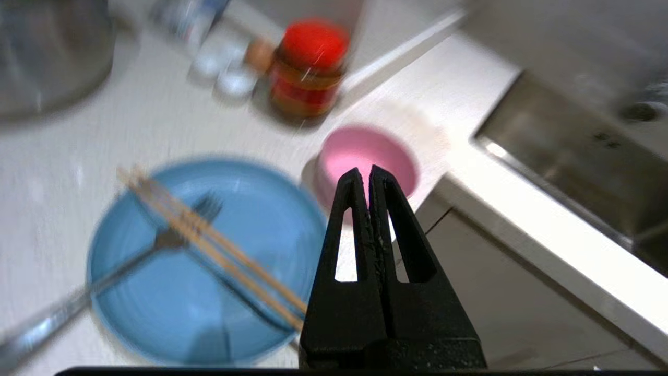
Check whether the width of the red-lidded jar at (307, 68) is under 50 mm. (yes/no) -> no
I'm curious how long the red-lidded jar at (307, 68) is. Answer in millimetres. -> 123 mm
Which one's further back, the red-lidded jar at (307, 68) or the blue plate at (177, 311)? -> the red-lidded jar
